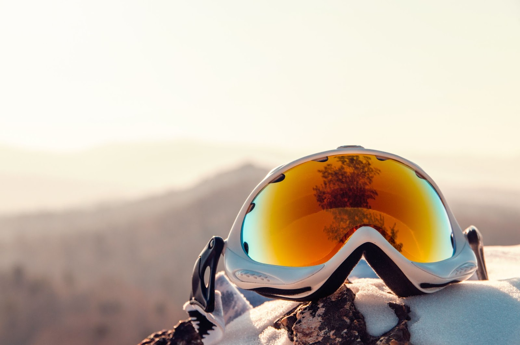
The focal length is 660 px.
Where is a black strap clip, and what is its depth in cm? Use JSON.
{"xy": [199, 272], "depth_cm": 48.7}
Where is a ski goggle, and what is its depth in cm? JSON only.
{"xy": [340, 230], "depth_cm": 45.3}
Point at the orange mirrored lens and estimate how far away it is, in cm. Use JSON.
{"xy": [343, 209], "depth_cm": 45.9}
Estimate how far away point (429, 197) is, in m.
0.482
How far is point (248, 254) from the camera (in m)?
0.464
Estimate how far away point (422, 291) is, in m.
0.450
